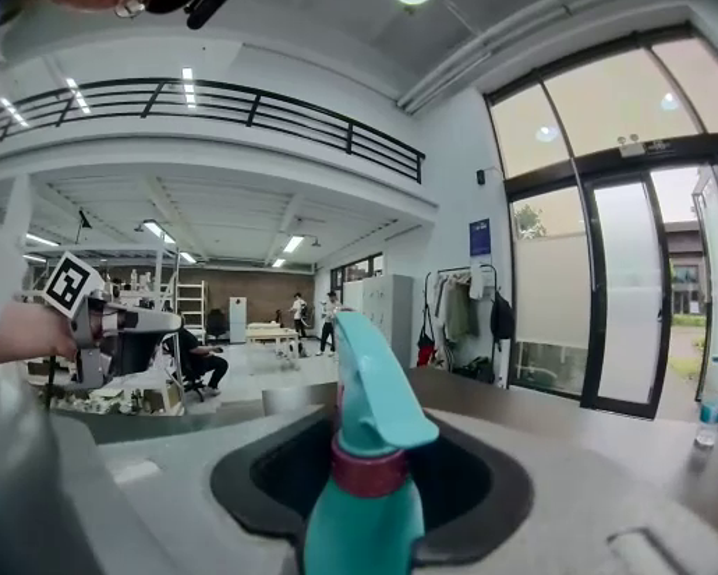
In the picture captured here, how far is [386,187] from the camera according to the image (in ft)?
8.423

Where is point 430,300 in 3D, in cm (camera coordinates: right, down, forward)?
(95.1, 17.2, 272.3)

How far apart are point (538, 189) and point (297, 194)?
2932 millimetres

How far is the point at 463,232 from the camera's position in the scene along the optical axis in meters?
2.547

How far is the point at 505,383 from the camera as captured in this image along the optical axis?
80.39 inches

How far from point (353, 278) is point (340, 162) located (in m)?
3.697

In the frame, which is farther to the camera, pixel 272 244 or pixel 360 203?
pixel 272 244

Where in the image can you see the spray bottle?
(356, 511)

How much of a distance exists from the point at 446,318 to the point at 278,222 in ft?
10.782

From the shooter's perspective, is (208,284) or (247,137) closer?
(247,137)

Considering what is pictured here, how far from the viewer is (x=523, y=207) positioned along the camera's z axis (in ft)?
6.855

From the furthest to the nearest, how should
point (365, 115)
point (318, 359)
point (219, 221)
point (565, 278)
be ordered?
point (318, 359), point (219, 221), point (365, 115), point (565, 278)

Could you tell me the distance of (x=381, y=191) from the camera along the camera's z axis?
2.522 m

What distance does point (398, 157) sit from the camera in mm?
3002

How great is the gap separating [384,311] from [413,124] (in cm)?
342.9

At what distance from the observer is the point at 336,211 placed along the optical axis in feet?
11.060

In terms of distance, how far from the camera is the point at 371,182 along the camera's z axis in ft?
8.057

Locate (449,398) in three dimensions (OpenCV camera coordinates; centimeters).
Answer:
(30.5, 37.5, 62.1)
